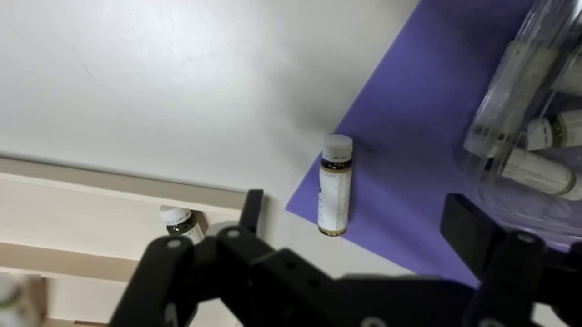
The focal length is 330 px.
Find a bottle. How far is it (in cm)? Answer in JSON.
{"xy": [334, 168], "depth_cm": 23.9}
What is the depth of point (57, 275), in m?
0.28
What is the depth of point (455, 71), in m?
0.23
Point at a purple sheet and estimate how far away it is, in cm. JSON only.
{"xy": [409, 116], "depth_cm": 24.7}
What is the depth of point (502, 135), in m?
0.23
